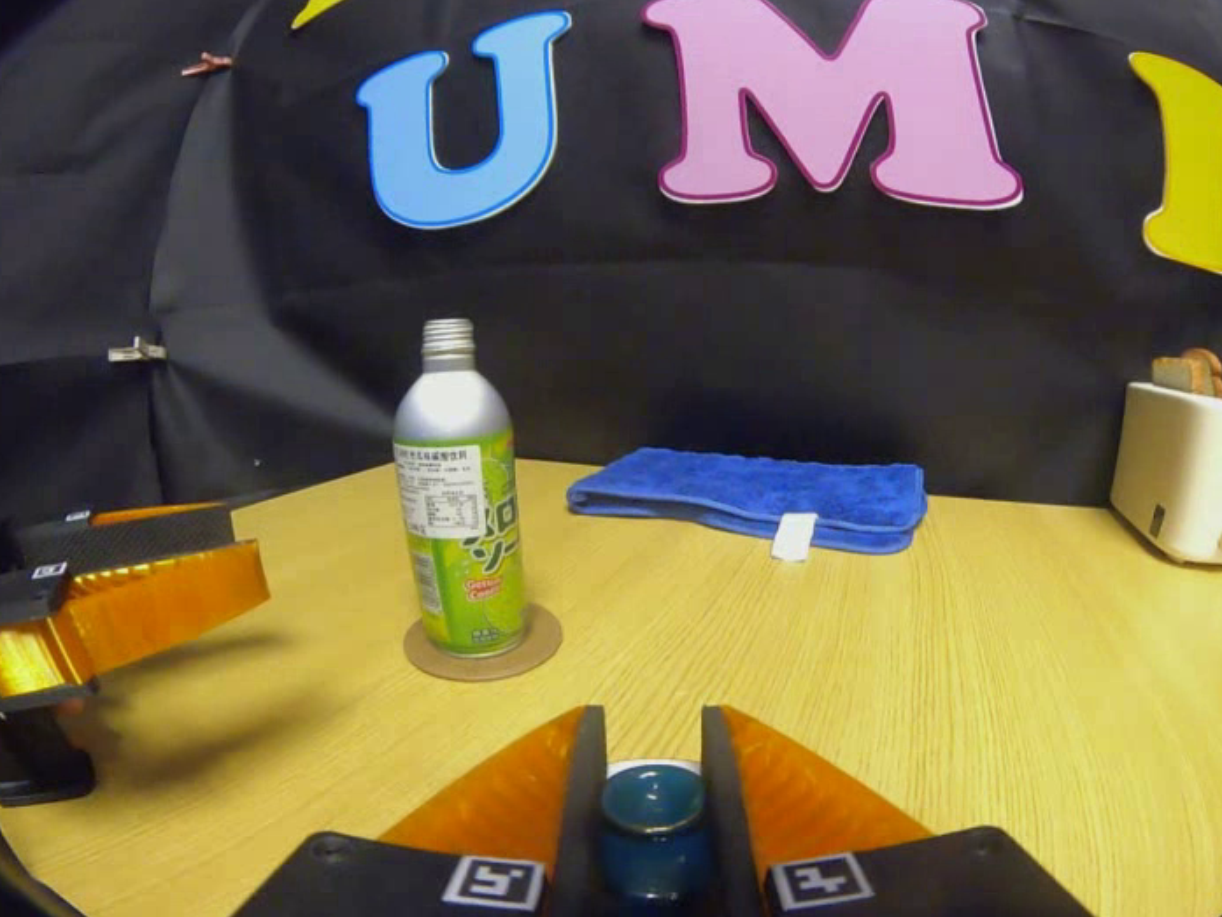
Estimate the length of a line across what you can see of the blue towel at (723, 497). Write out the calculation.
Actual size ≈ 37.0 cm
Endpoints: (570, 487), (924, 511)
Size in pixels = √((924 - 570)² + (511 - 487)²) = 355 px
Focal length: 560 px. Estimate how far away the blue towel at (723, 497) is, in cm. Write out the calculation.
Distance from the camera = focal length × actual size / size in pixels = 560 × 37.0 / 355 = 58.4 cm
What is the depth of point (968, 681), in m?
0.255
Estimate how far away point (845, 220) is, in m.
0.494
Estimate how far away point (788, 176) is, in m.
0.488
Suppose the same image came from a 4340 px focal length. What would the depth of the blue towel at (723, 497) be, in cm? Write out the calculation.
Distance from the camera = focal length × actual size / size in pixels = 4340 × 37.0 / 355 = 452.3 cm
